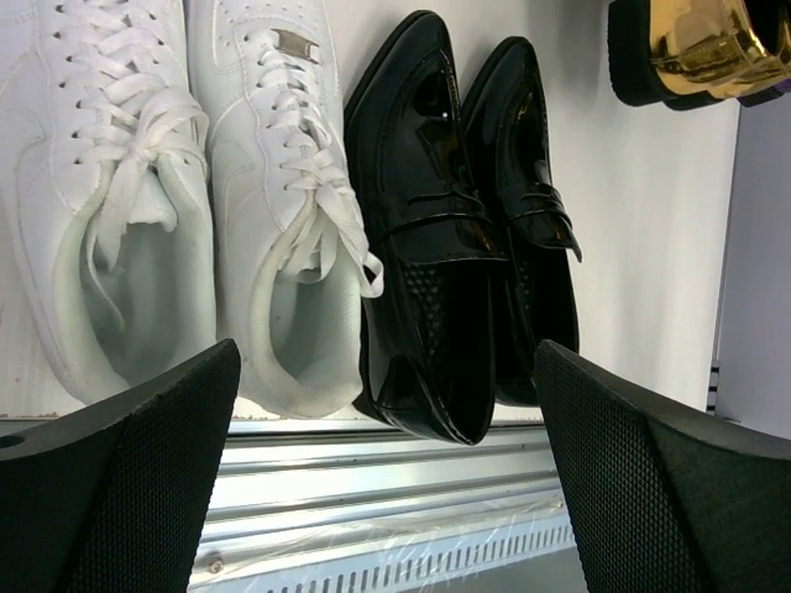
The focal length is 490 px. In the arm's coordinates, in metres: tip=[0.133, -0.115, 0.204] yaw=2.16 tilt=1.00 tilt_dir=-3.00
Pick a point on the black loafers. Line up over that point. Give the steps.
Black loafers: pixel (459, 222)
Where the gripper would land: (269, 334)
Error right in the picture ~ 0.125 m
Error up in the picture ~ 0.064 m
Picture right, in the arm's axes = (cos(yaw), sin(yaw)) = (cos(2.16), sin(2.16)) = (-0.556, 0.831)
Picture up, in the arm's axes = (-sin(yaw), cos(yaw)) = (-0.831, -0.556)
Move = error right * picture right + error up * picture up = 0.125 * (-0.556, 0.831) + 0.064 * (-0.831, -0.556) = (-0.123, 0.068) m
Target = tip + move = (0.133, -0.115) + (-0.123, 0.068) = (0.010, -0.047) m
Length of the move = sqrt((-0.123)**2 + 0.068**2) = 0.141 m
Lined up before the move (within 0.02 m)? 0.141 >= 0.02, so no
